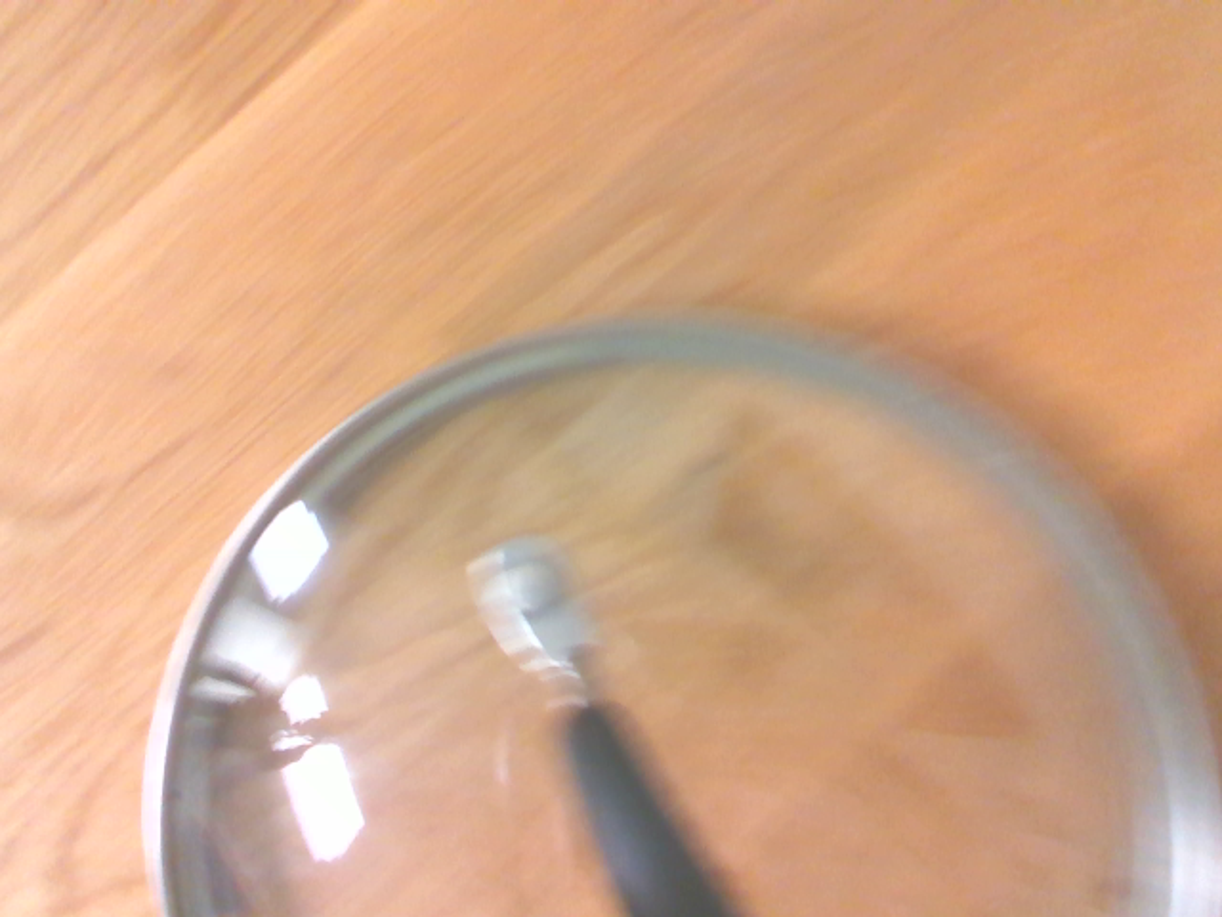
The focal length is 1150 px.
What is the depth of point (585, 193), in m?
0.18
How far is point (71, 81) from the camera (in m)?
0.18
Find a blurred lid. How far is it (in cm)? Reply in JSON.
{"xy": [800, 631], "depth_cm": 18.1}
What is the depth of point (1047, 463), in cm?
18.1
